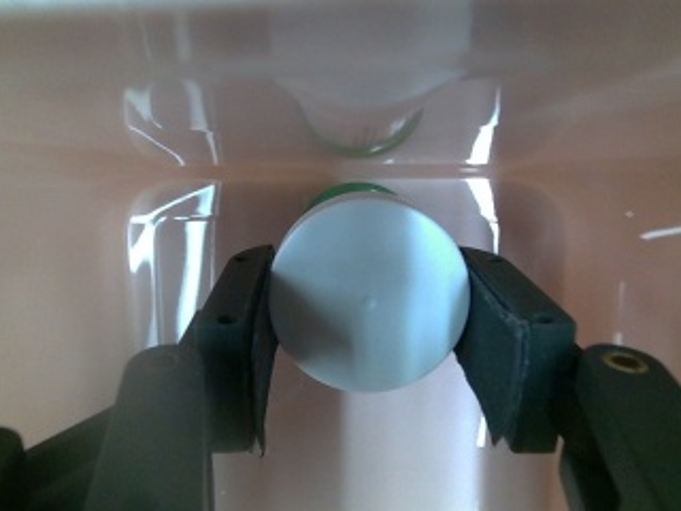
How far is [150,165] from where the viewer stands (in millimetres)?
154

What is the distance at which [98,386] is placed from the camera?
0.150 metres

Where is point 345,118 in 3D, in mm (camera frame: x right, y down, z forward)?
(2, -44, 149)

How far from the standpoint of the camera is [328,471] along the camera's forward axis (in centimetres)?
16.7

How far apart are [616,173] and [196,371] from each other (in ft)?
0.459

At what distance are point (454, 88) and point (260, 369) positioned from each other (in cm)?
10.9

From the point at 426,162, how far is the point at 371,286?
0.251 feet

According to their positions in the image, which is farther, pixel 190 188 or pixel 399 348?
pixel 190 188

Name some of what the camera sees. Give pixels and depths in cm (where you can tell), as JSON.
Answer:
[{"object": "white-capped round container", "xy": [371, 309], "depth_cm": 8.6}, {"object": "box", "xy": [11, 320]}]

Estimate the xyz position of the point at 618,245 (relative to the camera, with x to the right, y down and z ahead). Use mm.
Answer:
(87, -3, 148)

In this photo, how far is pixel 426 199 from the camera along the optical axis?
0.151 m

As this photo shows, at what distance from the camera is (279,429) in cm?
16.6

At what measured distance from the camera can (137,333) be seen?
0.528 ft

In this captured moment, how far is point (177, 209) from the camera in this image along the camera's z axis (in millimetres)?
157

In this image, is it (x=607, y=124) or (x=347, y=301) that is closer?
(x=347, y=301)

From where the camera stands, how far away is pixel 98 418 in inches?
2.55

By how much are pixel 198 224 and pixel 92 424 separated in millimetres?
100

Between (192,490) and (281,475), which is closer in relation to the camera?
(192,490)
